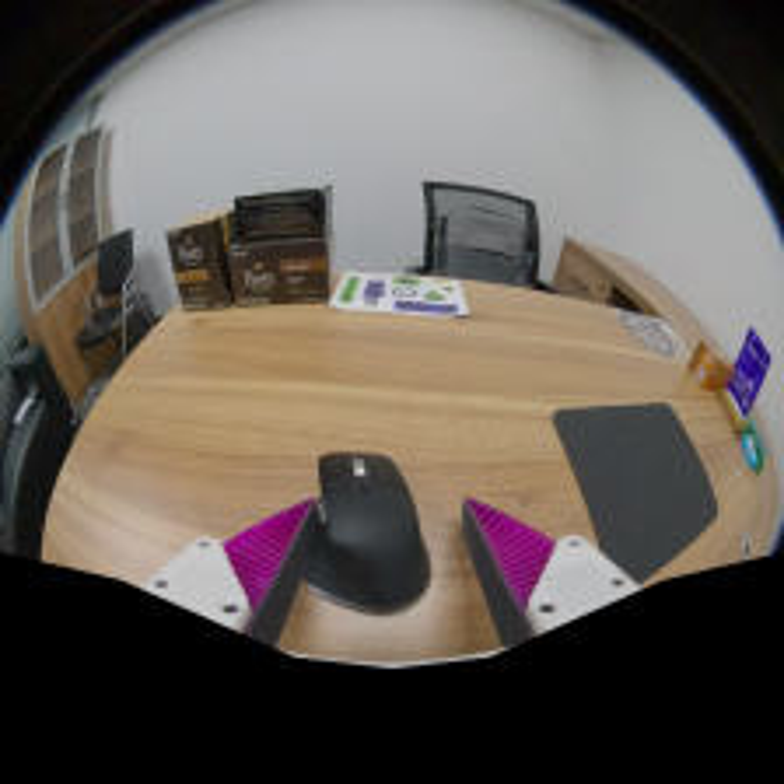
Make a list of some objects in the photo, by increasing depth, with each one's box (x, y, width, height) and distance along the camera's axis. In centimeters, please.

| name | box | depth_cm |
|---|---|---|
| black computer mouse | [304, 452, 126, 160] | 15.2 |
| brown coffee box | [168, 210, 63, 102] | 33.2 |
| brown coffee box | [228, 238, 101, 66] | 38.9 |
| white printed paper | [329, 270, 140, 48] | 46.1 |
| black chair | [406, 182, 147, 112] | 80.6 |
| wooden cabinet | [553, 238, 165, 112] | 98.6 |

